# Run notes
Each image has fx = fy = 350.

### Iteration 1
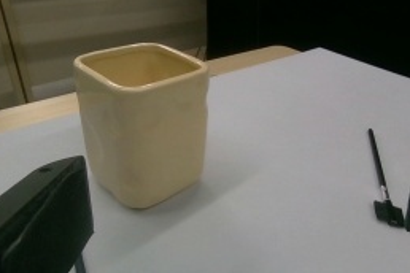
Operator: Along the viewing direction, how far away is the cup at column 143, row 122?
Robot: The camera is 0.233 metres from the cup at column 143, row 122.

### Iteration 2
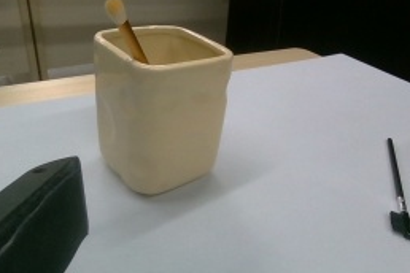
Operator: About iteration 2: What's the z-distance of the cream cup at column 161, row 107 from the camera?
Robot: Looks like 0.224 metres.
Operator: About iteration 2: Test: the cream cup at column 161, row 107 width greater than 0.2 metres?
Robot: no
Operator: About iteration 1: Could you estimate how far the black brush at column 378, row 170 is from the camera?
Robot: Somewhere near 0.346 metres.
